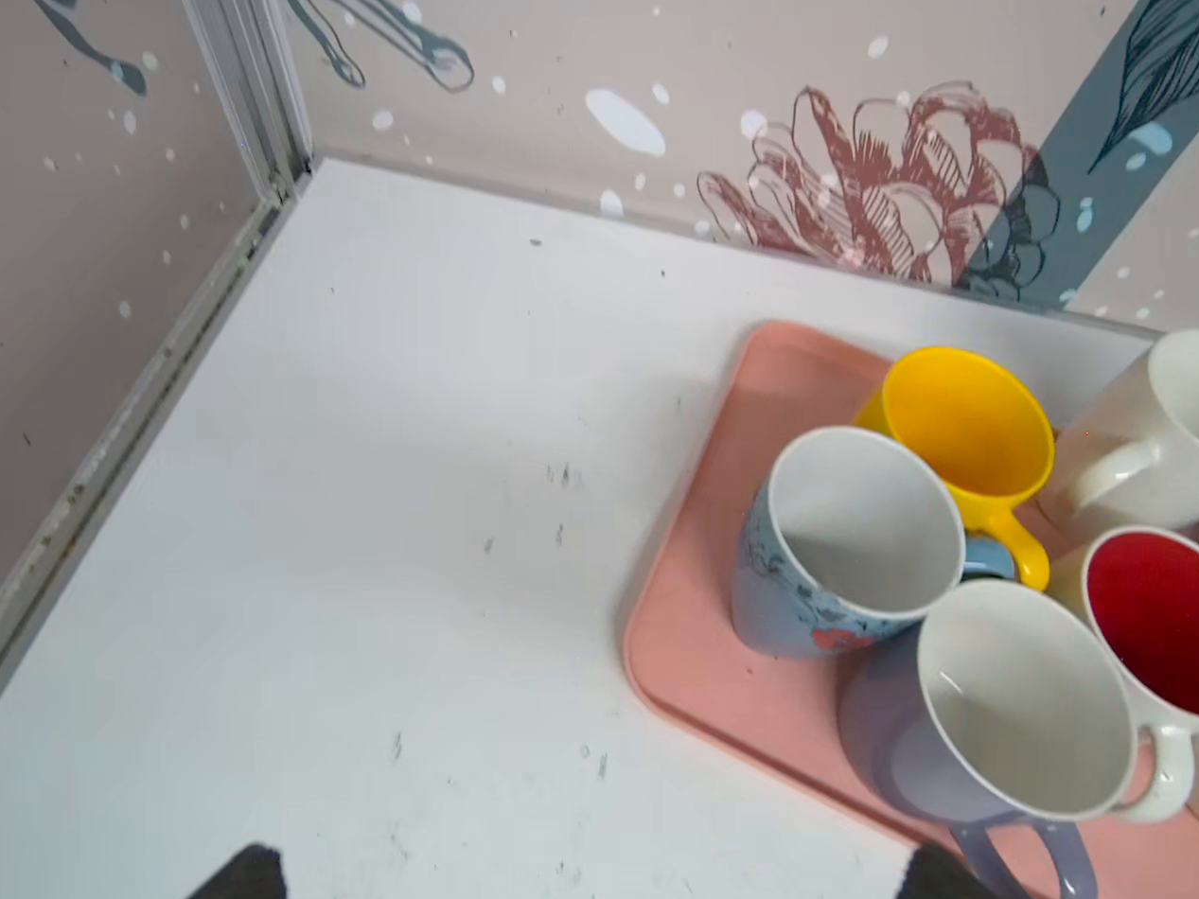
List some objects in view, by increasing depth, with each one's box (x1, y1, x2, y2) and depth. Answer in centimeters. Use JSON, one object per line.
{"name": "blue floral mug", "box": [731, 427, 1012, 658], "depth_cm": 30.2}
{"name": "yellow mug", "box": [855, 347, 1055, 590], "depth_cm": 31.9}

